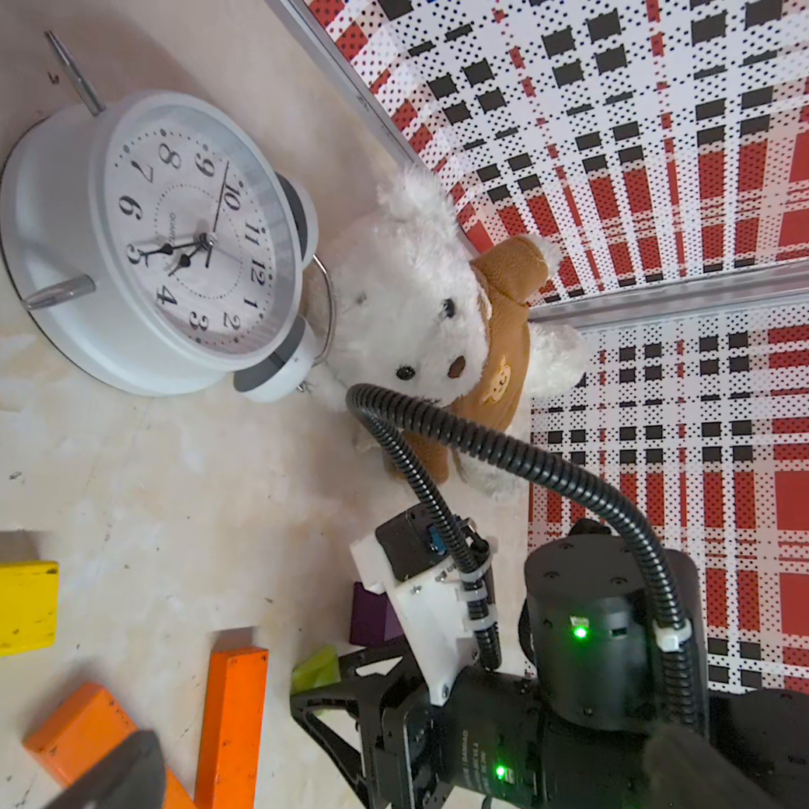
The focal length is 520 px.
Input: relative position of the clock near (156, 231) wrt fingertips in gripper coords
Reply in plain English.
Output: It needs 95 millimetres left, 71 millimetres up and 156 millimetres forward.
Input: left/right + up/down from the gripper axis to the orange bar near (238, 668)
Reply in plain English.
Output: The in-plane displacement from the gripper axis to the orange bar near (238, 668) amounts to 85 millimetres left and 125 millimetres down.
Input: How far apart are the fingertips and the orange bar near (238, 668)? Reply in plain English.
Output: I'd put it at 203 millimetres.
